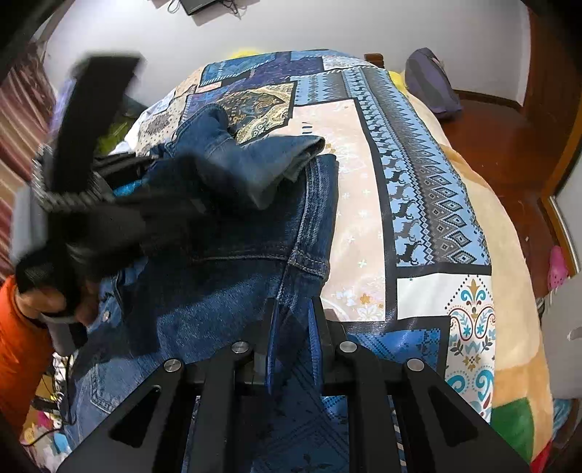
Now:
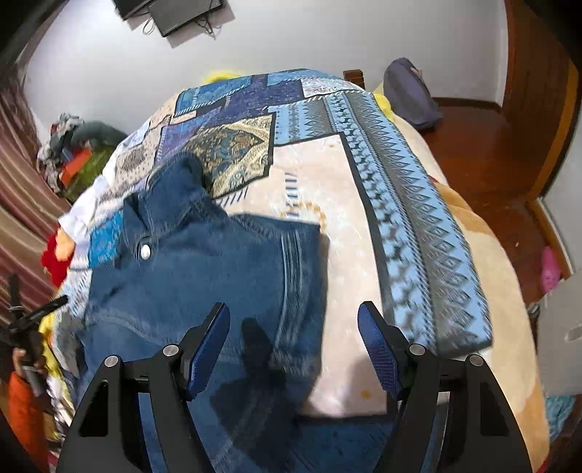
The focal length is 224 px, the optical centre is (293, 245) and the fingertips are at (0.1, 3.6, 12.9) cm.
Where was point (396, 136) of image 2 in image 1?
[405, 104]
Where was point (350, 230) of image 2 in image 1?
[356, 160]
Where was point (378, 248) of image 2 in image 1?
[379, 172]
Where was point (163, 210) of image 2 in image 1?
[190, 151]
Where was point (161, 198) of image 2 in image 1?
[188, 142]
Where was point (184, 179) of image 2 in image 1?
[211, 126]
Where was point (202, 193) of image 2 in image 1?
[227, 136]
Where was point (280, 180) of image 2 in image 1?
[297, 127]
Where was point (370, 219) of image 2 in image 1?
[374, 154]
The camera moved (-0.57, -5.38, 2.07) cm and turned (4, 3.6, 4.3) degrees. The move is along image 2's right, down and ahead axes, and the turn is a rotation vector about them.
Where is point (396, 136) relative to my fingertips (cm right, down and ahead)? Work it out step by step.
In image 1: (405, 104)
Lens distortion: too large to triangulate
Estimated depth ~ 24.6 cm
Right of the camera ~ 13.6 cm
Down from the camera ~ -14.3 cm
From the fingertips = (right, down, depth) - fingertips = (13.6, -14.3, 24.6) - (0.1, 3.6, 12.9) = (13.5, -17.9, 11.7) cm
Would closing now pinch that exact spot? no
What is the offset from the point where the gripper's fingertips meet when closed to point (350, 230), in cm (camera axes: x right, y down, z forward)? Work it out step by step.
In image 1: (356, 160)
Lens distortion: too large to triangulate
Estimated depth ~ 16.7 cm
Right of the camera ~ 4.4 cm
Down from the camera ~ -1.1 cm
From the fingertips = (right, down, depth) - fingertips = (4.4, -1.1, 16.7) - (0.1, 3.6, 12.9) = (4.3, -4.7, 3.8) cm
Would closing now pinch that exact spot? no
